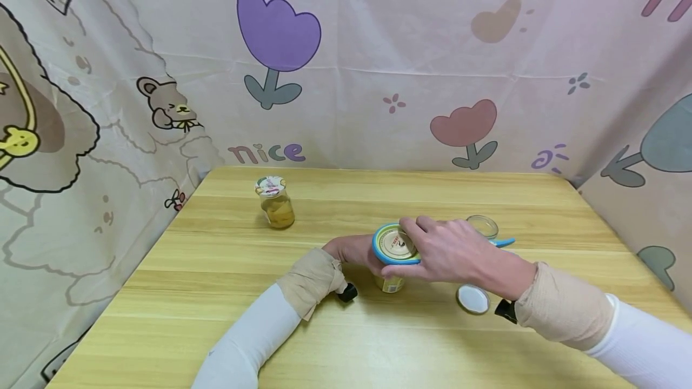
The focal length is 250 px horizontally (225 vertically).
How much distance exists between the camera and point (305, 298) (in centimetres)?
37.5

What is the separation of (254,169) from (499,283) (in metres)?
0.645

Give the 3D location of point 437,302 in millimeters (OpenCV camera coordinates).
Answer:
(147, 212, 437)

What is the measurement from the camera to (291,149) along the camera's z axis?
2.183 ft

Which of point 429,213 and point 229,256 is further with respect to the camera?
point 429,213

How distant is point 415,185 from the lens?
2.134ft

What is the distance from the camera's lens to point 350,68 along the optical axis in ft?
1.594

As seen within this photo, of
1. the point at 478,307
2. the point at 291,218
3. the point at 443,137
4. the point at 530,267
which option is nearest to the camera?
the point at 530,267

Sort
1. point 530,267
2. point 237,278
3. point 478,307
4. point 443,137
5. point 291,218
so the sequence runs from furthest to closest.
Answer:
point 443,137
point 291,218
point 237,278
point 478,307
point 530,267

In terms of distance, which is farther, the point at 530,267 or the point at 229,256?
the point at 229,256

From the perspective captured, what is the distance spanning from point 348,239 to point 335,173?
0.318 meters

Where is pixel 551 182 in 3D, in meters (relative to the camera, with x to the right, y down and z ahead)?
(0.538, -0.034, 0.679)

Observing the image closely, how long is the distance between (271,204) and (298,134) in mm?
224

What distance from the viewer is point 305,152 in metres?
0.679

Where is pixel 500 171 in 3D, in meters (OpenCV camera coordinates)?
(0.425, -0.070, 0.721)

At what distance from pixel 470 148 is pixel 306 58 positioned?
0.458 metres

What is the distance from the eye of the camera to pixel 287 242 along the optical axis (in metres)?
0.537

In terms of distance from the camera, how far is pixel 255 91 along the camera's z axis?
530 mm

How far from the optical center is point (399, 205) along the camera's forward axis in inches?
23.50

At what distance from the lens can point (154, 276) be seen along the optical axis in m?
0.465

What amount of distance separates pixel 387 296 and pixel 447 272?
0.550 ft

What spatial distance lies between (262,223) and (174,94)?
0.346 metres
